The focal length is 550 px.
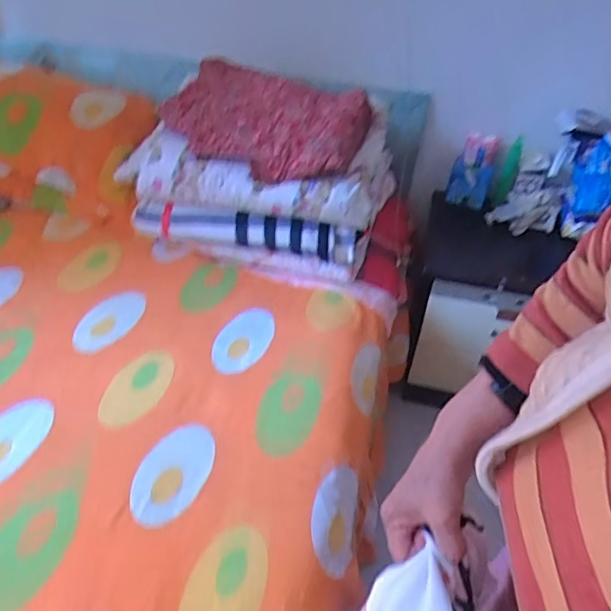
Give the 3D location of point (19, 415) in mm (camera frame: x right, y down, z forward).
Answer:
(-529, 204, 1012)

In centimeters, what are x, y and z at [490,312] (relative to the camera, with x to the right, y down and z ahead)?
(50.1, 1.9, 148.4)

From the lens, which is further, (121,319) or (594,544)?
(121,319)

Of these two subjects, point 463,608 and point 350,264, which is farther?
point 350,264

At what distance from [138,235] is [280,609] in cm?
112.4

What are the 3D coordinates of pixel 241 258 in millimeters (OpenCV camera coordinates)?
(-169, -124, 1448)

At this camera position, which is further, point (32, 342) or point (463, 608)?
point (32, 342)

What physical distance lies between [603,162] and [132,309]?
123.6 centimetres

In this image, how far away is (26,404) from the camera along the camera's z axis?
1.032 meters

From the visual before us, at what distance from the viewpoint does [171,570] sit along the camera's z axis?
81.4cm

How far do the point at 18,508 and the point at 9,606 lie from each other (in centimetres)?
14.0

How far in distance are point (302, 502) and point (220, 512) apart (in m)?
0.139

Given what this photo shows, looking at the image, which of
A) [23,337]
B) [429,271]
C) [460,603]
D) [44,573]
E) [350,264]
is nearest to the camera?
[460,603]

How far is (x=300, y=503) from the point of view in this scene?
932mm

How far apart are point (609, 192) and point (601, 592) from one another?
56.67 inches

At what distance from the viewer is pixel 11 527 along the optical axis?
2.699 feet

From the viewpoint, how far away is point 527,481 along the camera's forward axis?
0.299 m

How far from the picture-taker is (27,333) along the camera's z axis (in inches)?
46.20

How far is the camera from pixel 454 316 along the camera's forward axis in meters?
1.536

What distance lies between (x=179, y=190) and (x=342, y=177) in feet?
1.323

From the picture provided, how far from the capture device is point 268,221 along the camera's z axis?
1.334 metres

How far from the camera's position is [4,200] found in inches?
62.22

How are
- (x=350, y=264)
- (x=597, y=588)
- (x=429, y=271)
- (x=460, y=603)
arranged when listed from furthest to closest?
(x=429, y=271) → (x=350, y=264) → (x=460, y=603) → (x=597, y=588)
